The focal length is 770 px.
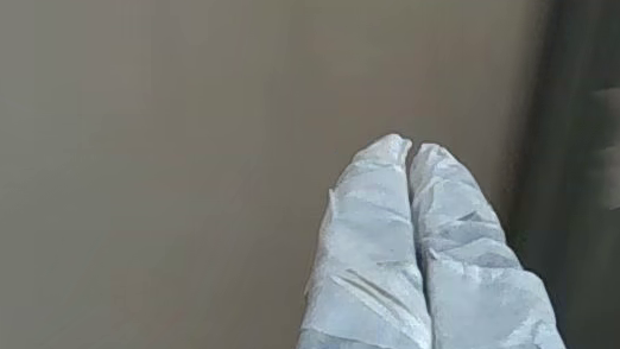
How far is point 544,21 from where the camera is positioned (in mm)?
448

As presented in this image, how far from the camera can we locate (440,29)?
0.44m

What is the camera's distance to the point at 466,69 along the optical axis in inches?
18.27

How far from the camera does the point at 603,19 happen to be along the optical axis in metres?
0.45

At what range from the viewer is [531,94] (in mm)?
482
